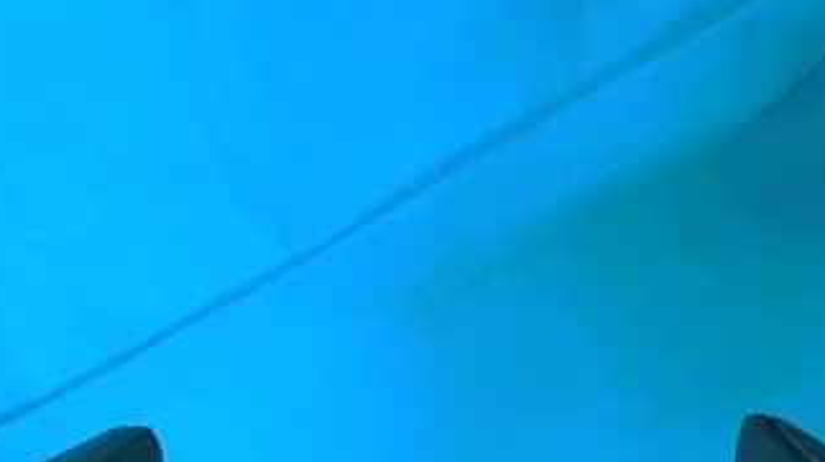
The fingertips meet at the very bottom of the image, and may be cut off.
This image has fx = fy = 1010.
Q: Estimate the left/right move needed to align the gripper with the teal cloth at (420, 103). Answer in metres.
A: 0.007 meters to the left
